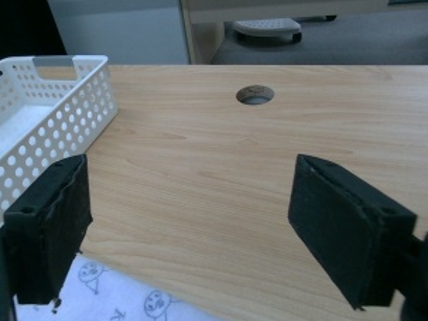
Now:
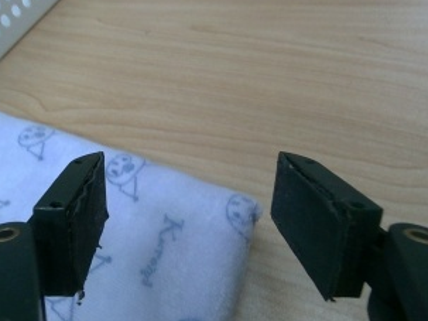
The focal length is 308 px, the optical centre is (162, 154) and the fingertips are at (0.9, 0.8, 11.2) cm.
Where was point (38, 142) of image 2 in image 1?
[94, 278]
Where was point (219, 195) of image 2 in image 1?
out of view
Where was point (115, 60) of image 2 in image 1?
[141, 198]
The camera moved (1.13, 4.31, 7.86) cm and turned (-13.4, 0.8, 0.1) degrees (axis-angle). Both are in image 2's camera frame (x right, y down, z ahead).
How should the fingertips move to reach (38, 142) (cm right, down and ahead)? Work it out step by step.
In image 1: (94, 278)
Lens distortion: small
Without the rotation = (94, 278) rotated by (13.4, -0.8, -0.1) degrees = (94, 201)
Disparity in y = 201 − 142 = 59 px
Pixels from centre = 201 − 154 = 47 px
Depth = (focal length × move down − pixels from centre × move ahead) ÷ disparity = (308 × 4.31 − 47 × 7.86) ÷ 59 = (1327.48 − 369.42) ÷ 59 = 958.06 ÷ 59 = 16.2 cm
Right of the camera = (x − centre x) × depth ÷ focal length = (38 − 162) × 16.2 ÷ 308 = -6.5 cm
Down from the camera = (y − centre y) × depth ÷ focal length = (142 − 154) × 16.2 ÷ 308 = -0.6 cm
From the fingertips = (right, down, depth) − fingertips = (-6.5, -0.6, 16.2) − (0.9, 0.8, 11.2) = (-7.4, -1.4, 5.0) cm
If I closed now, would that point be between the fingertips? no
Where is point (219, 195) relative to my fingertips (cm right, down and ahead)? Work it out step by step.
In image 1: out of view, so can't triangulate
Depth by eye ≈ 12.0 cm
Right of the camera = (x − centre x) × depth ÷ focal length = (219 − 162) × 12.0 ÷ 308 = 2.2 cm
Down from the camera = (y − centre y) × depth ÷ focal length = (195 − 154) × 12.0 ÷ 308 = 1.6 cm
From the fingertips = (right, down, depth) − fingertips = (2.2, 1.6, 12.0) − (0.9, 0.8, 11.2) = (1.3, 0.8, 0.8) cm
If I closed now, would that point be between the fingertips? yes
